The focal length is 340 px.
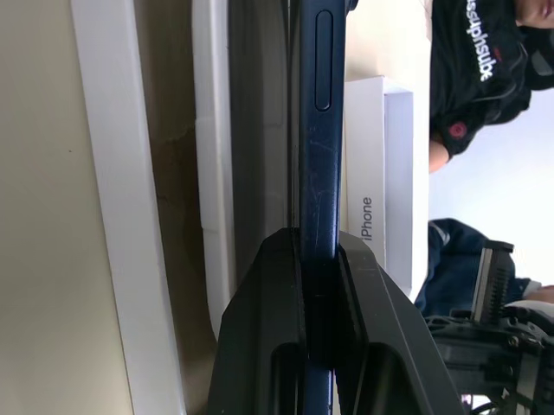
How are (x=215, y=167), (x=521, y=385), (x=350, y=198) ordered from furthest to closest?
(x=350, y=198), (x=521, y=385), (x=215, y=167)

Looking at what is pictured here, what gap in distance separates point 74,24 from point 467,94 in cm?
92.9

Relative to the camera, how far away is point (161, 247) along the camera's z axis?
3.42 inches

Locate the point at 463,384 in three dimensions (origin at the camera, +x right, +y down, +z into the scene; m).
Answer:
(0.093, 0.088, 0.167)

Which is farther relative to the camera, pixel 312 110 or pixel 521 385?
pixel 521 385

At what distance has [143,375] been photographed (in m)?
0.09

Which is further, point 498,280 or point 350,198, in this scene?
point 350,198

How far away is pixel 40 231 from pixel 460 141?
0.96 meters

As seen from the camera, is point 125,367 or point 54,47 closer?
point 54,47

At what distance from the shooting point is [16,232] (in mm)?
67

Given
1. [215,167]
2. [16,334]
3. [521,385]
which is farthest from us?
[521,385]

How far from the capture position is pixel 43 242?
0.234 feet

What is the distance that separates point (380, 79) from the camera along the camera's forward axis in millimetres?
204

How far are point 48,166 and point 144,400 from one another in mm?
67

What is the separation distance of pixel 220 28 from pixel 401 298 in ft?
0.26

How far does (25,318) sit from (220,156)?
55 mm

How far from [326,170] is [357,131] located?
0.500 feet

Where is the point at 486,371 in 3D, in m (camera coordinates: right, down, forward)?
(0.103, 0.080, 0.165)

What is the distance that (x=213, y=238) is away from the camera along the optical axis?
93 millimetres

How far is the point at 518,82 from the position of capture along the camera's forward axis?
829 mm

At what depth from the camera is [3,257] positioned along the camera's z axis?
0.213 ft

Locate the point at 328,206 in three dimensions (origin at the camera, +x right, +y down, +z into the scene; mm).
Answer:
(11, -1, 74)

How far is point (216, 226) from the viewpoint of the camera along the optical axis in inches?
3.59
